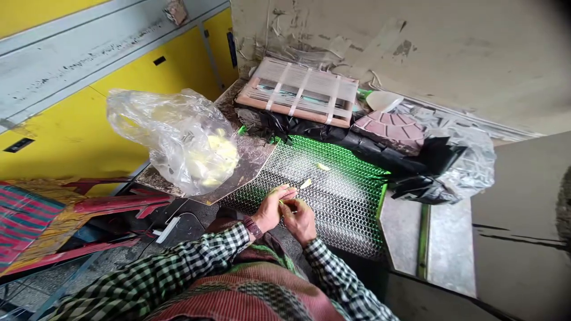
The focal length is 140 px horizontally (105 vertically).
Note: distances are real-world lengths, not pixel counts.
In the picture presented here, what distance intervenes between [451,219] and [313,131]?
609mm

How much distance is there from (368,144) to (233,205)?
0.460 metres

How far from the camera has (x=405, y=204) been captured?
1.666 feet

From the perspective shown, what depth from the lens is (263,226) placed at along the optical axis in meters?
0.300

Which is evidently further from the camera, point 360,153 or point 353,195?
point 353,195

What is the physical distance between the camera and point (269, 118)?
385 millimetres

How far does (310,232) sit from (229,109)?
57.1cm

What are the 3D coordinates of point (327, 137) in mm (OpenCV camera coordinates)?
(109, -79, 391)

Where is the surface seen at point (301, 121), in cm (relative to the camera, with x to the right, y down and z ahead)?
(4.0, -13.9, 38.7)

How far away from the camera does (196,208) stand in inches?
43.77

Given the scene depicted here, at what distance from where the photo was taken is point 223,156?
409 mm

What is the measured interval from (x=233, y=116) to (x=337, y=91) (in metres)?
0.342

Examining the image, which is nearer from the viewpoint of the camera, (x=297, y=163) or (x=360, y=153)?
(x=360, y=153)

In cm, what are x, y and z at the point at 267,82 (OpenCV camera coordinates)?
(-5.4, -29.8, 41.3)

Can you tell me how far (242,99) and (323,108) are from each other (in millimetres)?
224

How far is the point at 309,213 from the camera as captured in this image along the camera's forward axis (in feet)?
1.136

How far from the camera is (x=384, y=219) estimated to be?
46.4cm

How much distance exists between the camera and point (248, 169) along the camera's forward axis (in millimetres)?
453

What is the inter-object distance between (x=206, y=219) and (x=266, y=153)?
3.500 ft

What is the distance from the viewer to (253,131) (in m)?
0.452
